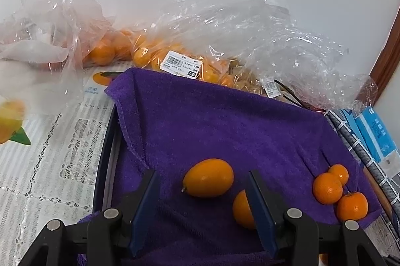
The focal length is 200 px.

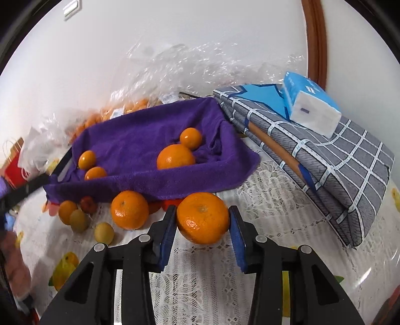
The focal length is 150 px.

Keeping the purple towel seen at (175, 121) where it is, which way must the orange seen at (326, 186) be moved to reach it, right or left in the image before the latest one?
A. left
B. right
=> A. left
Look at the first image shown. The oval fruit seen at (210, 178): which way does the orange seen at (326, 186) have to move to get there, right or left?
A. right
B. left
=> B. left
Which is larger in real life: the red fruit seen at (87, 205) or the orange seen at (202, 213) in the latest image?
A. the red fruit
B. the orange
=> B. the orange
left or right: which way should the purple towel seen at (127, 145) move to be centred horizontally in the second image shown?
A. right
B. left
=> A. right
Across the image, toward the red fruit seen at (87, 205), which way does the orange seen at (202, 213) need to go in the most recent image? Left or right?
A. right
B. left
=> B. left
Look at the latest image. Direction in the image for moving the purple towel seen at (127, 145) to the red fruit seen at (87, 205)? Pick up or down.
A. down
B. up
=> A. down
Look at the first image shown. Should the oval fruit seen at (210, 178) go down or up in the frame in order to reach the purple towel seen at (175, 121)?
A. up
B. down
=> A. up
